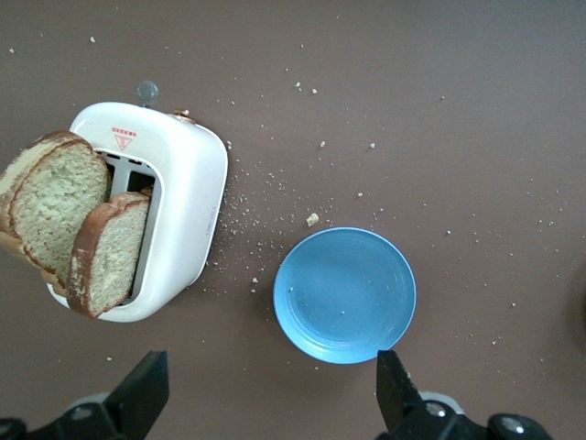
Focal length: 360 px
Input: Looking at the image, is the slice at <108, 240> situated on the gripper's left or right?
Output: I'd say left.
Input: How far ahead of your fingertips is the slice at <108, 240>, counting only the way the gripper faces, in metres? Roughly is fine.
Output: Something like 0.13 metres.
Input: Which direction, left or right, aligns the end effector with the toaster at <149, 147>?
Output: Confirmed: left.
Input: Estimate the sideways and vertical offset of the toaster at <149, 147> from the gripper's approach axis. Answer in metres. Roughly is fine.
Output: Aligning the claw with the toaster at <149, 147> in the gripper frame takes 0.13 metres to the left and 0.12 metres up.
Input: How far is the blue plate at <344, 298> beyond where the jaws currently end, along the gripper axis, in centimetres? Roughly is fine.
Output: Looks like 34 centimetres.
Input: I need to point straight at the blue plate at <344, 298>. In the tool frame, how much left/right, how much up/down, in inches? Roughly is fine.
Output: Move the gripper 3 inches to the right and 3 inches down.
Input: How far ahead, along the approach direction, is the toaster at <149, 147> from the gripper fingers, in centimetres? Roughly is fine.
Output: That'd be 18 centimetres.
